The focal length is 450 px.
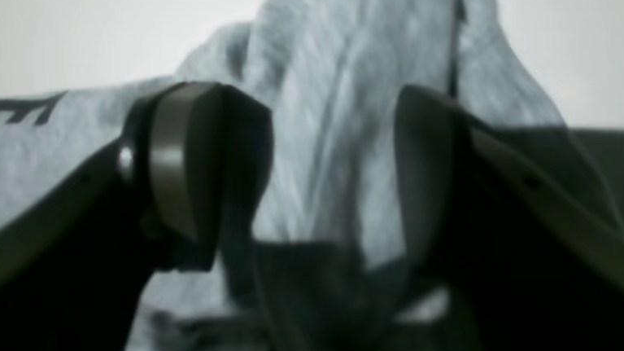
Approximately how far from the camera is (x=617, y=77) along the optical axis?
0.472 feet

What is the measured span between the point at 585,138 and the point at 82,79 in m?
0.19

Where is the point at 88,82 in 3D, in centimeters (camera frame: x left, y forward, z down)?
(9.4, 18.2, -3.9)

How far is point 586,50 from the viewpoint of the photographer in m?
0.14

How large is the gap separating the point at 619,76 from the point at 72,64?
0.21 meters

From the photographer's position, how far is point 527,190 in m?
0.07

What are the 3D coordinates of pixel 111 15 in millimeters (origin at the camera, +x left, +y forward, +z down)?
(83, 178, -66)

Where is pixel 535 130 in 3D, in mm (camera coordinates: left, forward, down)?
(-64, 127, -13)

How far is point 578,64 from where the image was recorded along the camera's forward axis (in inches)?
5.75

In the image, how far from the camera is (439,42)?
4.97 inches

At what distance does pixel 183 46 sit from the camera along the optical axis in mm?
173

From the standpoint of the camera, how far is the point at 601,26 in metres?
0.14

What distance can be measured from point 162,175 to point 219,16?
0.346 feet

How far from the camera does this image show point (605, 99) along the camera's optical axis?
5.72 inches

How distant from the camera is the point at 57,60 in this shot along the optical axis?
0.18 metres
